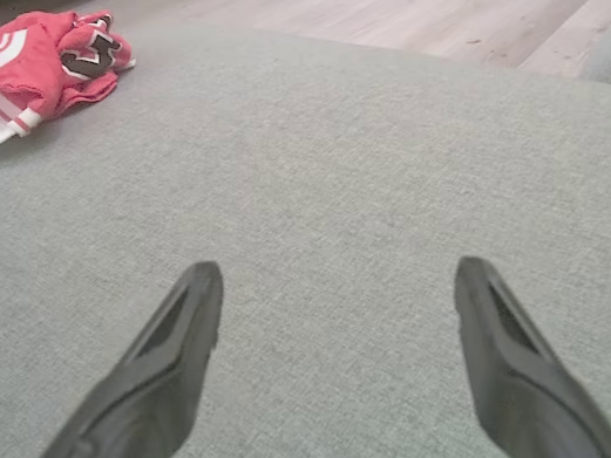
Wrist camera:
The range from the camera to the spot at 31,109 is 365 mm.
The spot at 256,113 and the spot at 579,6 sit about 1454 mm from each other.
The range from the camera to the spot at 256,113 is 374 mm.
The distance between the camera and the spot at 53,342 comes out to 244 mm.
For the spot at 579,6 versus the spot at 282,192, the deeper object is the spot at 579,6.
